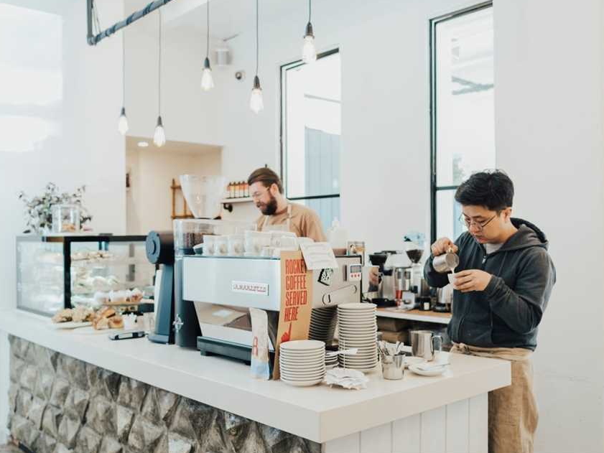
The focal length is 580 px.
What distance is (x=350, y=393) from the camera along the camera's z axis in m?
1.71

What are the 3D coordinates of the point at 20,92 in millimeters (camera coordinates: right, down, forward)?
(-2168, -1034, 4432)

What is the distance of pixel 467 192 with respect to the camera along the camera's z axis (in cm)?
221

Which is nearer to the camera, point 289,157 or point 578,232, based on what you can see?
point 578,232

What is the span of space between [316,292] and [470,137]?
313 cm

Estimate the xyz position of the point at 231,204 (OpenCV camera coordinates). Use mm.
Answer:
(-869, -266, 7107)

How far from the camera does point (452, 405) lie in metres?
1.98

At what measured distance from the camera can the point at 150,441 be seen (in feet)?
7.91

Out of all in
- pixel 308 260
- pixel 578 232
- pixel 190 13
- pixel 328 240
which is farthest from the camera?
pixel 190 13

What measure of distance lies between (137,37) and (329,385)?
18.3 feet

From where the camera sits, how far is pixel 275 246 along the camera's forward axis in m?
2.12

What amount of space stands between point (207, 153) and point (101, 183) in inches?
111

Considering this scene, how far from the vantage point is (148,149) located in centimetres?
720

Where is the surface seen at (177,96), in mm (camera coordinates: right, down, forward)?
(-1447, -1505, 6658)

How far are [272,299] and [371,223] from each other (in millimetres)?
3423

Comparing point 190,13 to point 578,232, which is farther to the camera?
point 190,13

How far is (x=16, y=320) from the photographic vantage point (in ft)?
12.3

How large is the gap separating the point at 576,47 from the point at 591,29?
14 cm

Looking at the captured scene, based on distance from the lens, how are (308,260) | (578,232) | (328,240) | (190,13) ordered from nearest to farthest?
1. (308,260)
2. (578,232)
3. (328,240)
4. (190,13)

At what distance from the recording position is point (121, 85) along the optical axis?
15.9ft

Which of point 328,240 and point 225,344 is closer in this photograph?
point 225,344

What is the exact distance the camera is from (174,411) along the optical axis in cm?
227

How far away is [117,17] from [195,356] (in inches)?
142
